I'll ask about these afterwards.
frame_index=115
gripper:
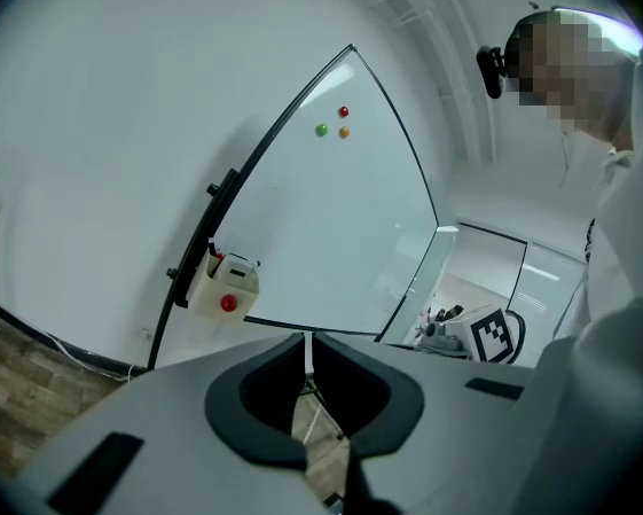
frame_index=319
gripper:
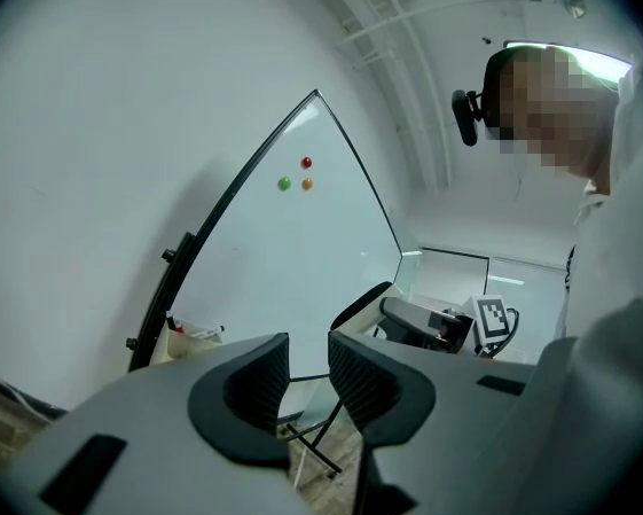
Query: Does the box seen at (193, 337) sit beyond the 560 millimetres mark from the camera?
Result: no
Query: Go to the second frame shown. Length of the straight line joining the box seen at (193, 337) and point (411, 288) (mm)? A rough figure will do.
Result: Estimated: 2391 millimetres.
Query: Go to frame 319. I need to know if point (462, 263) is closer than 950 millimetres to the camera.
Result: no
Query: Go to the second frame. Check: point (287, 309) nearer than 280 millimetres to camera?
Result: no
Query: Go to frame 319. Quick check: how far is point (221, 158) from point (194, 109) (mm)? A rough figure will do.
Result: They're about 236 millimetres apart.
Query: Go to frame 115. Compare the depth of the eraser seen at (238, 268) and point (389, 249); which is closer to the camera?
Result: The eraser seen at (238, 268), I think.
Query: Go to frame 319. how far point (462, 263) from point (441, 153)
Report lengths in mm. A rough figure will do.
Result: I get 1539 millimetres.
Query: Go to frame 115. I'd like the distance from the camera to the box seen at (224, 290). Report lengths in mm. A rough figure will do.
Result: It's roughly 277 millimetres from the lens.
